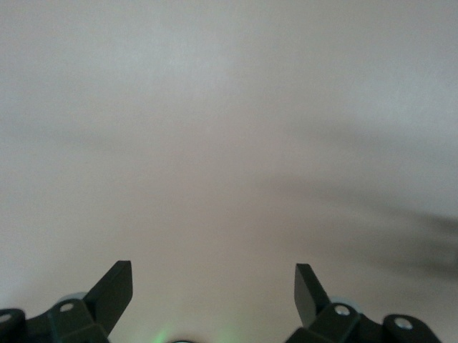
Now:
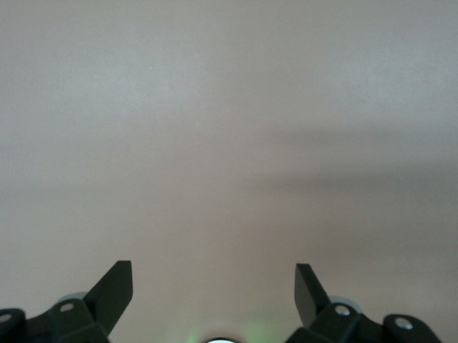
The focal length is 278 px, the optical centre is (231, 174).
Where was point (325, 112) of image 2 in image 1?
[343, 146]
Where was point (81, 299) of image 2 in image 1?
on the gripper
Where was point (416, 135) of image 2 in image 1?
[437, 191]
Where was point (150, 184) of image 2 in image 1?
[147, 181]
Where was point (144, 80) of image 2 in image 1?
[161, 74]
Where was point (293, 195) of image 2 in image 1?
[290, 223]
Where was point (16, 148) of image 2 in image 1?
[22, 116]
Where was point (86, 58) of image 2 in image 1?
[106, 39]
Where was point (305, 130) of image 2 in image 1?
[319, 161]
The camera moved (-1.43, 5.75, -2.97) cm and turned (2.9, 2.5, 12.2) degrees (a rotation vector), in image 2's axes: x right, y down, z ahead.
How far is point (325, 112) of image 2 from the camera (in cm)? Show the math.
In image 1: (343, 146)
Lens distortion: small
Corrected for the turn = (343, 146) rotated by (-2.9, -2.5, -12.2) degrees = (322, 139)
Shift in y = 139 - 112 = 27 px
Pixels from centre = 139 - 174 = -35 px
Depth = (focal length * move down - pixels from centre * move ahead) / shift = (278 * 5.75 - (-35) * (-2.97)) / 27 = (1598.5 - 103.95) / 27 = 1494.55 / 27 = 55.4 cm
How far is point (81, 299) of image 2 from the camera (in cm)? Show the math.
In image 1: it moves with the camera, so can't triangulate
Depth by eye ≈ 11.4 cm
